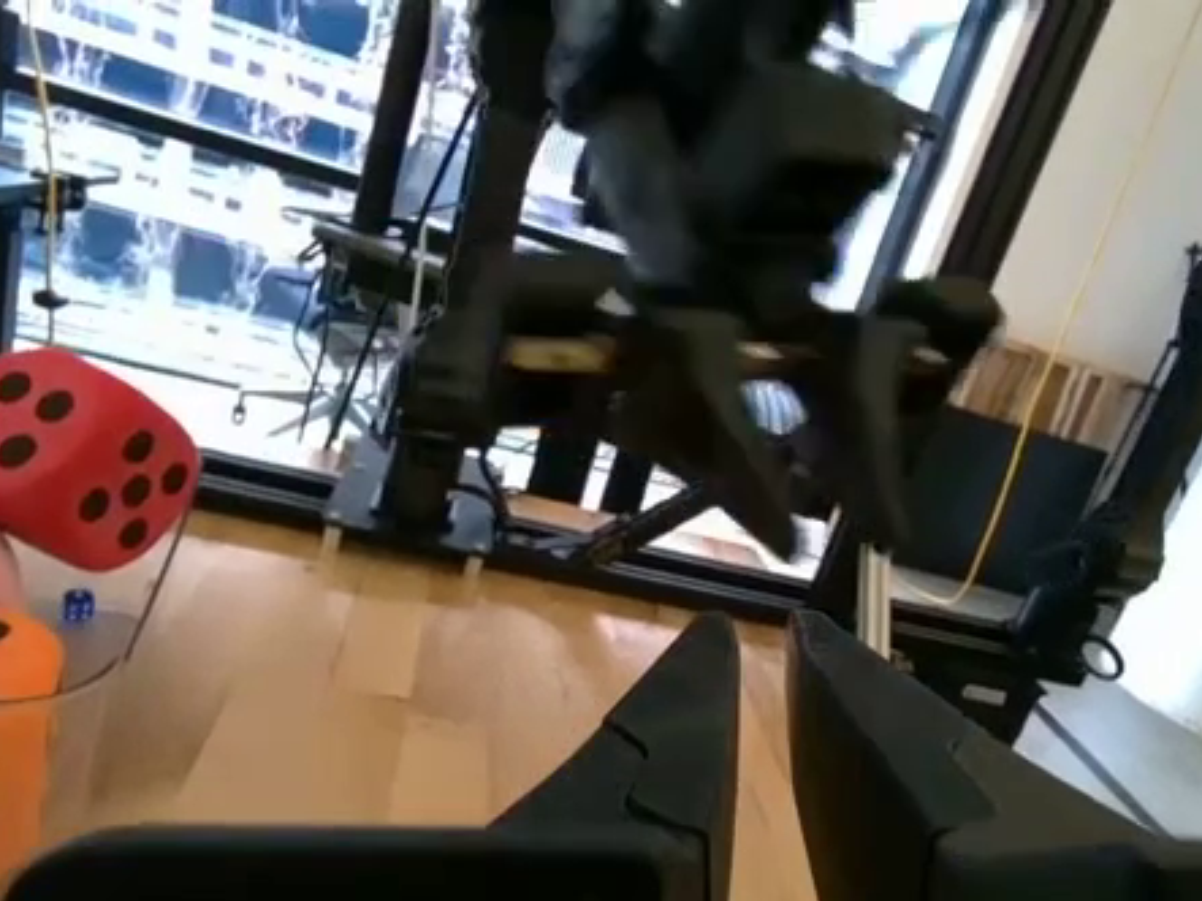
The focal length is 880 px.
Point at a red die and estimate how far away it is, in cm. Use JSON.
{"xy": [58, 451], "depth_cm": 39.2}
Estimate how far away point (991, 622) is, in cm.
85.7
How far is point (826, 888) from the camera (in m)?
0.086
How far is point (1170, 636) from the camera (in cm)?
334.2
